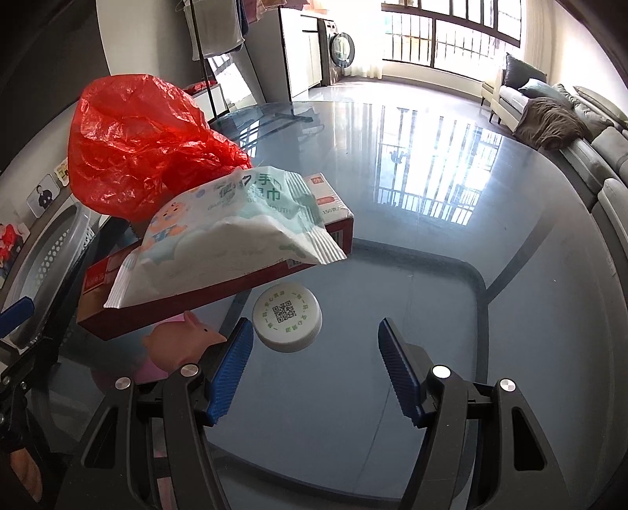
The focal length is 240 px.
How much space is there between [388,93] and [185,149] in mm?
2549

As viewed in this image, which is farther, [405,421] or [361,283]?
[361,283]

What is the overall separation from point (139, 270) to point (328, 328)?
0.104m

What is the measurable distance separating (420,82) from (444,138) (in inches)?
118.82

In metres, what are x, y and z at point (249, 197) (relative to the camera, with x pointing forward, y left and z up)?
(0.095, 0.027, 0.029)

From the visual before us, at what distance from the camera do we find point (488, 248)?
15.9 centimetres

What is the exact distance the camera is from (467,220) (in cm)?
17.8

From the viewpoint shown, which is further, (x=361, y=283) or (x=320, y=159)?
(x=320, y=159)

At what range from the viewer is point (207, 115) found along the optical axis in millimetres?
1094

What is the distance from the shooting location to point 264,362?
126 mm

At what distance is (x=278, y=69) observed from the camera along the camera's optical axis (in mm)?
1274

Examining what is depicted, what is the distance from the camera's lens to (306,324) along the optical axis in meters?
0.123

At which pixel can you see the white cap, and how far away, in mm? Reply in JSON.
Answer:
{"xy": [287, 321], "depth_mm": 125}

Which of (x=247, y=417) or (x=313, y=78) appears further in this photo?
(x=313, y=78)

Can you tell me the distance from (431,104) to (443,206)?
93.23 inches

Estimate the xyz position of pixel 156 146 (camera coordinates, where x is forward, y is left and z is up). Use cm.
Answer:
(9.9, 8.8, 6.7)

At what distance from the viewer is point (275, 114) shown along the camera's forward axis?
1.195 feet

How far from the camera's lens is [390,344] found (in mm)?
94
